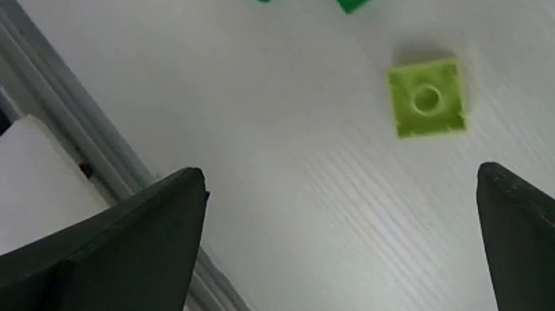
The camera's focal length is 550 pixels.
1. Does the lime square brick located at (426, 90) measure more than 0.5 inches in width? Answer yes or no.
yes
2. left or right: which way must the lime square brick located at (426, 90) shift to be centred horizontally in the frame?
left
